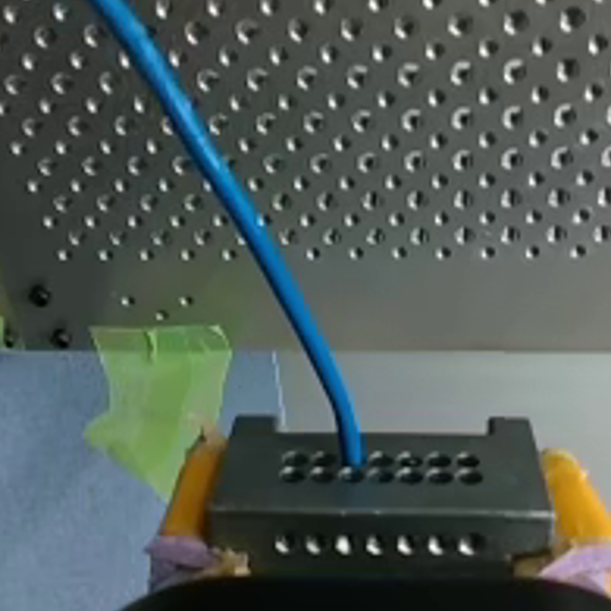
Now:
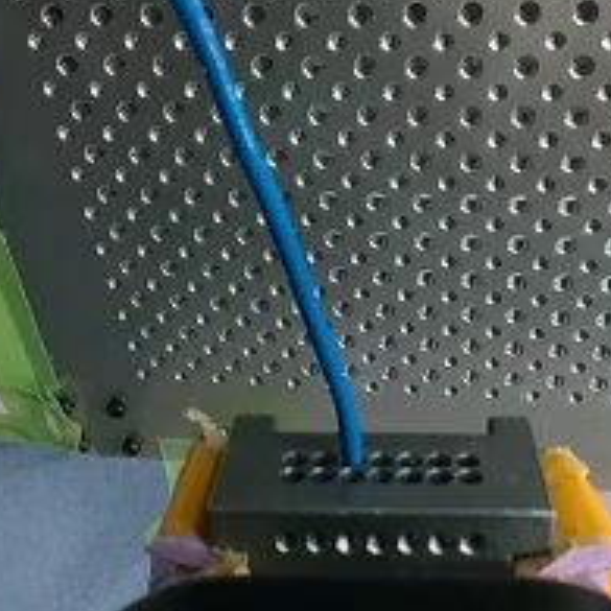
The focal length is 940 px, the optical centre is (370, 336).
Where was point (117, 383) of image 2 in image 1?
[37, 267]
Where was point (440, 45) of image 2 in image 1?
out of view
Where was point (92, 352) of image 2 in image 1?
[6, 232]
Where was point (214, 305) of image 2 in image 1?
[133, 168]
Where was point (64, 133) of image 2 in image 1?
out of view
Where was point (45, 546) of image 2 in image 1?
out of view
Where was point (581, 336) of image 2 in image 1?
[535, 181]
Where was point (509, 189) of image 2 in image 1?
[447, 7]
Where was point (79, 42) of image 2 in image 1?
out of view
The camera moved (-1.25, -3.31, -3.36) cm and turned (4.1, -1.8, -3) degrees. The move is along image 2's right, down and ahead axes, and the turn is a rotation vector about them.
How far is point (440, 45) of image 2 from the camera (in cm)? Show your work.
Match in image 1: out of view, so can't triangulate
Depth by eye ≈ 35.1 cm
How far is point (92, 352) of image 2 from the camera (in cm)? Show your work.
Match in image 1: (6, 232)
Lens distortion: small
With the camera's turn undone = (6, 232) rotated by (-4.1, 1.8, 3) degrees = (46, 283)
Parallax in y = 283 - 352 = -69 px
Pixels from centre = 283 - 336 = -53 px
Depth = (focal length · move down - pixels from centre · move ahead) / parallax = (940 · (-3.31) - (-53) · (-3.36)) / (-69) = (-3111.4 - 178.08) / (-69) = -3289.48 / (-69) = 47.7 cm
